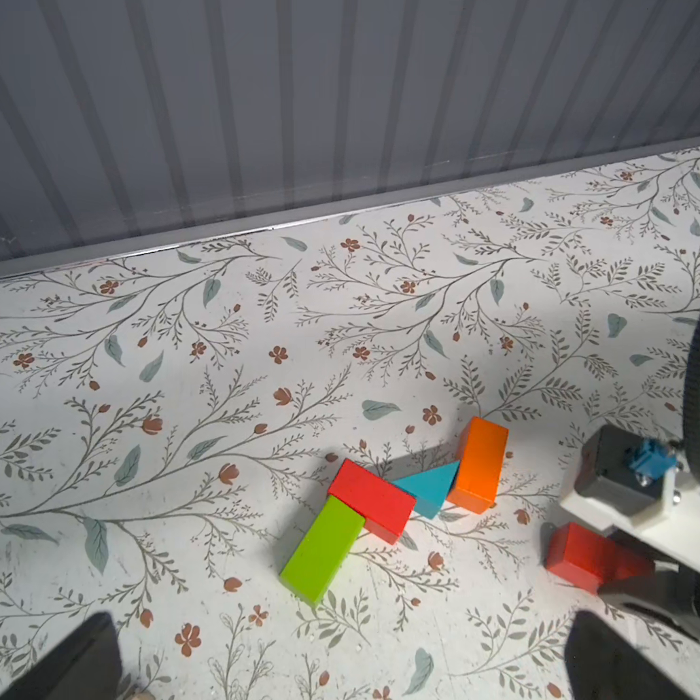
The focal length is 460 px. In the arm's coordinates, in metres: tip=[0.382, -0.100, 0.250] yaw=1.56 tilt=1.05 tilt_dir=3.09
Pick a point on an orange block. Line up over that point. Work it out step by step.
Orange block: at (483, 441)
Spot straight below the gripper: (316, 675)
Gap right in the image ≈ 0.122 m
Gap up in the image ≈ 0.140 m
Image right, in the arm's axes = (cos(yaw), sin(yaw)) = (cos(1.56), sin(1.56)) = (0.011, 1.000)
Image up, in the arm's axes = (-sin(yaw), cos(yaw)) = (-1.000, 0.011)
Move = gap right · image right + gap up · image up = 0.122 · (0.011, 1.000) + 0.140 · (-1.000, 0.011) = (-0.139, 0.124) m
Goal = tip + move = (0.382, -0.100) + (-0.139, 0.124) = (0.243, 0.024) m
Distance to move = √((-0.139)² + 0.124²) = 0.186 m
Lined up before the move (within 0.02 m)? 0.186 ≥ 0.02, so no
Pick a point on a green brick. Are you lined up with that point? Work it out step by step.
Green brick: at (310, 569)
Spot straight below the gripper: (316, 675)
Gap right in the image ≈ -0.006 m
Gap up in the image ≈ 0.054 m
Image right, in the arm's axes = (cos(yaw), sin(yaw)) = (cos(1.56), sin(1.56)) = (0.011, 1.000)
Image up, in the arm's axes = (-sin(yaw), cos(yaw)) = (-1.000, 0.011)
Move = gap right · image right + gap up · image up = -0.006 · (0.011, 1.000) + 0.054 · (-1.000, 0.011) = (-0.054, -0.005) m
Goal = tip + move = (0.382, -0.100) + (-0.054, -0.005) = (0.328, -0.105) m
Distance to move = √((-0.054)² + (-0.005)²) = 0.054 m
Lined up (within 0.02 m)? 0.054 ≥ 0.02, so no
